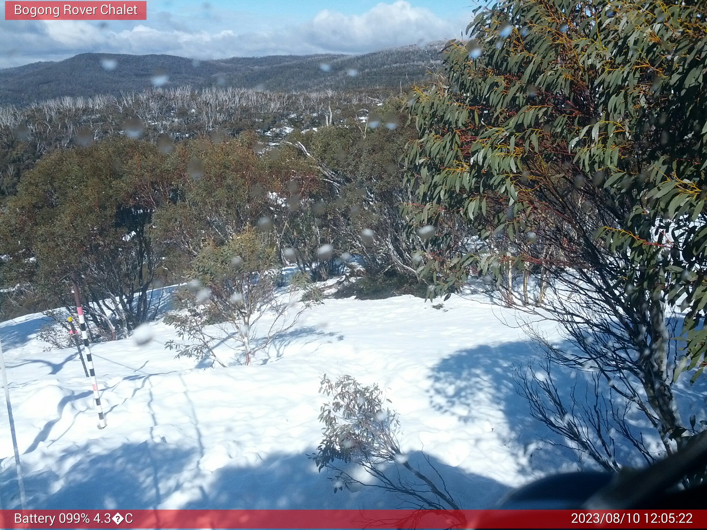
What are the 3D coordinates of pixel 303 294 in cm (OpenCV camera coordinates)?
(-76, 44, 808)

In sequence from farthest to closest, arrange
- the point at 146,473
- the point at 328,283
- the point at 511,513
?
the point at 328,283 → the point at 146,473 → the point at 511,513

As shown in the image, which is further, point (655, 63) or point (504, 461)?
point (504, 461)

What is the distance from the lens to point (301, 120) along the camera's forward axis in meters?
18.8

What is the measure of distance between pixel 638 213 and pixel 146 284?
34.9ft

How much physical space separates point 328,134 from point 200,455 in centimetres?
964

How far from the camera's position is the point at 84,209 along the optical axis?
988cm

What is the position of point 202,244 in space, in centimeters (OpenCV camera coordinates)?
(-265, -35, 940)

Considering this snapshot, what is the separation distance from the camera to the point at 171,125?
52.7 ft

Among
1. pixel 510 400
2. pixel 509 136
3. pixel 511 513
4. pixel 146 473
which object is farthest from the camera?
pixel 510 400

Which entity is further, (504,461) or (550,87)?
(504,461)

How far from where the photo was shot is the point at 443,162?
3.67 m

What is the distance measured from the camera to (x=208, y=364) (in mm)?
7750

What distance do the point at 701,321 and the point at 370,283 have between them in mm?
8286

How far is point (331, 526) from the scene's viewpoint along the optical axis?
3275 mm

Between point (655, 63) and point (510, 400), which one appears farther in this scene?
point (510, 400)

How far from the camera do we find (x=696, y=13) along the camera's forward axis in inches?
99.8

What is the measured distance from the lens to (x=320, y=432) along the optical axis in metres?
4.62

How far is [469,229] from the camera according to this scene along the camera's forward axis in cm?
502

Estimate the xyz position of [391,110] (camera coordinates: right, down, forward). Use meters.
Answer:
(0.77, -3.09, 10.72)

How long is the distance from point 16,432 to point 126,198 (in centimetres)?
706

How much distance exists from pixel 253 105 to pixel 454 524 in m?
22.1

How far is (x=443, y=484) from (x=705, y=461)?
2.51 meters
